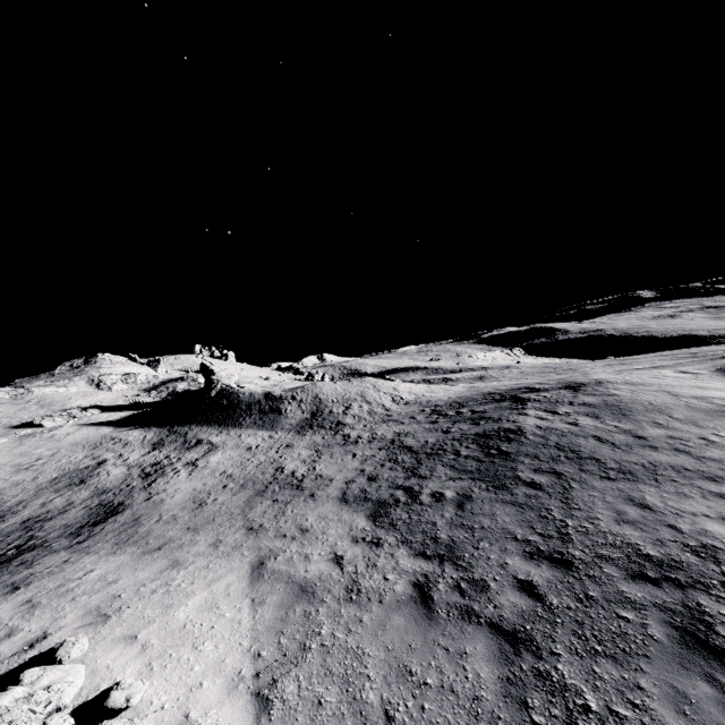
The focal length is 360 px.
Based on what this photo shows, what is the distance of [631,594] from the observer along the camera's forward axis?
20.1ft

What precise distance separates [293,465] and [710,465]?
15.3 metres

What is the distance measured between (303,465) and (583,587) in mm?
13101

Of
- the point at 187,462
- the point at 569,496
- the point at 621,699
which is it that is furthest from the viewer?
the point at 187,462

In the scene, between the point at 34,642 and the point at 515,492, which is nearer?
the point at 34,642

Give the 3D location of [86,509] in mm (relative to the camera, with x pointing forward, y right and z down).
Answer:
(16375, -12460, 6627)

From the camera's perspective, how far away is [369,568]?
26.5 feet

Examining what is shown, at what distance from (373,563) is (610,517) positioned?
554 cm

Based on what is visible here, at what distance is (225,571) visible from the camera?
28.5ft

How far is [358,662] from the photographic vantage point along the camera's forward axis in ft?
19.0

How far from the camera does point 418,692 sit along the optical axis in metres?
5.16

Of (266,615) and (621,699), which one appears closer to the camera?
(621,699)

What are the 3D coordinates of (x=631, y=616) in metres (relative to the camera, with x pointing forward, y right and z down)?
(5.71, 4.24, 4.01)

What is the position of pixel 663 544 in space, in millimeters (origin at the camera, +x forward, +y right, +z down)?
(7180, 5957, 3601)

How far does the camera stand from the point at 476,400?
2395cm

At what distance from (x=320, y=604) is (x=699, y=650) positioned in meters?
5.98

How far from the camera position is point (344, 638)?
20.6 ft

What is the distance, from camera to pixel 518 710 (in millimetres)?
4715

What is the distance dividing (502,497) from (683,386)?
15.4 metres

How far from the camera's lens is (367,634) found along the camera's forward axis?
628cm

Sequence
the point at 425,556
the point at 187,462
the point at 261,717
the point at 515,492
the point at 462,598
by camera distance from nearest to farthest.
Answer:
the point at 261,717
the point at 462,598
the point at 425,556
the point at 515,492
the point at 187,462

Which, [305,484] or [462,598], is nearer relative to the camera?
[462,598]

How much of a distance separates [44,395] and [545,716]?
2092 inches
